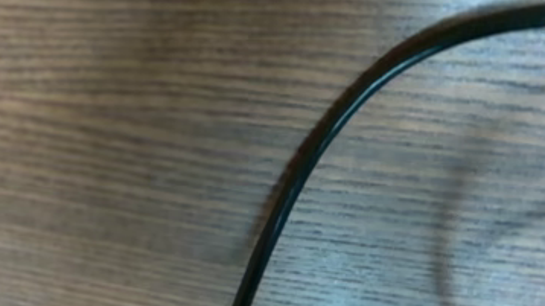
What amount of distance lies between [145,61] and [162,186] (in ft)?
0.126

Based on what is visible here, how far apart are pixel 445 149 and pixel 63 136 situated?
4.42 inches

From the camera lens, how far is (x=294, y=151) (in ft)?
0.456

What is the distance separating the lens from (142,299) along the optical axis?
0.557 ft

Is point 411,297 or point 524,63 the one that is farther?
point 411,297

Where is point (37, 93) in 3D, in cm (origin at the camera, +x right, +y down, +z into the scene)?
(-7.2, -1.8, 14.8)

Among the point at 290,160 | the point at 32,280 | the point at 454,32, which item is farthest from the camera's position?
the point at 32,280

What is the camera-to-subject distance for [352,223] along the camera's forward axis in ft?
0.472

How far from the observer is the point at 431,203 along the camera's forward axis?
0.137 m

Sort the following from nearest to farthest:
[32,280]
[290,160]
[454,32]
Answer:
[454,32] → [290,160] → [32,280]

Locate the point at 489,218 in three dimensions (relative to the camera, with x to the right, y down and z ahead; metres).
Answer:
(0.059, 0.018, 0.136)

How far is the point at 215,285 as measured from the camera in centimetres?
16.1

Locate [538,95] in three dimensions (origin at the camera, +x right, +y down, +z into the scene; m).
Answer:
(0.064, -0.014, 0.122)

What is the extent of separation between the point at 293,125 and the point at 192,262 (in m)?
0.059

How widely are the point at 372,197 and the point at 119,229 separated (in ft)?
0.269

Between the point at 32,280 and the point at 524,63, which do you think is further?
the point at 32,280

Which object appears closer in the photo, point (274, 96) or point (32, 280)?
point (274, 96)

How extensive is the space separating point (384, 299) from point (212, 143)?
0.231ft

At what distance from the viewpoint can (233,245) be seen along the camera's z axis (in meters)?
0.154

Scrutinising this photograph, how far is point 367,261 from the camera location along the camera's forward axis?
0.484ft

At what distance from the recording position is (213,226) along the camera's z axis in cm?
15.3

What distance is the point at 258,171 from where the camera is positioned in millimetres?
144

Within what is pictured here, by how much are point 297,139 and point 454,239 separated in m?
0.052
